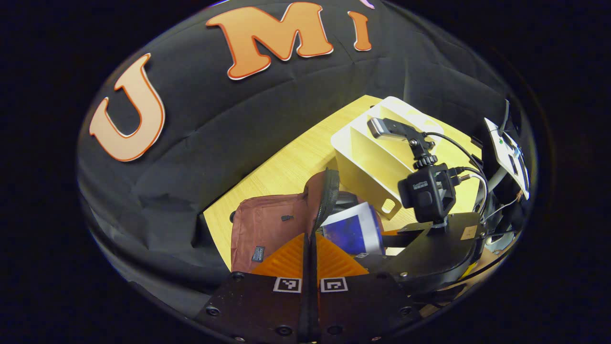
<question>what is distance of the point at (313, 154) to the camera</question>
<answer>Maybe 56.1cm.</answer>
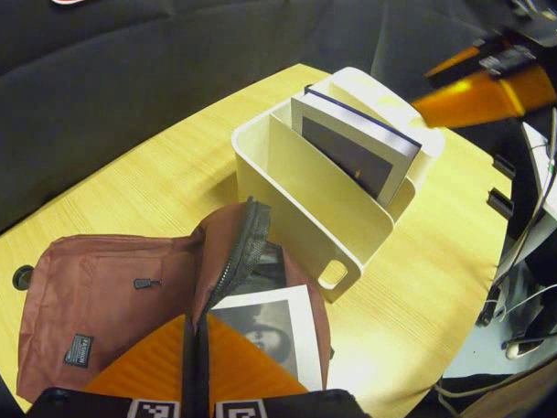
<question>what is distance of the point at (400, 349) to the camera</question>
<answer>Maybe 36.2cm.</answer>
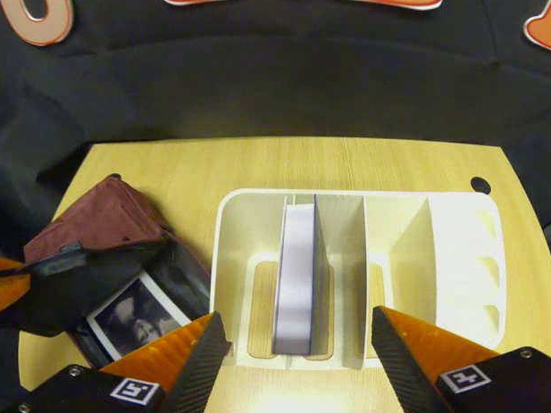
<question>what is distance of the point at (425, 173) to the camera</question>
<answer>Maybe 53.8cm.</answer>
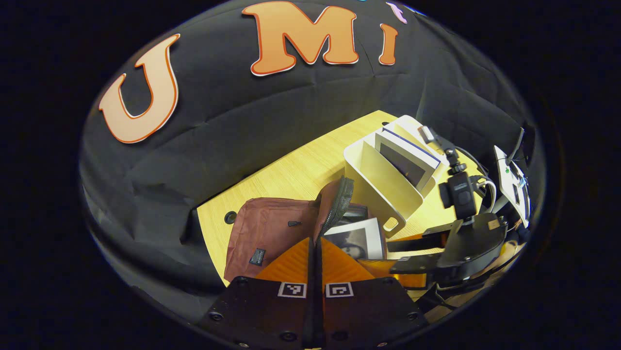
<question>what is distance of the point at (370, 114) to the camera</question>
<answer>Maybe 73.9cm.</answer>
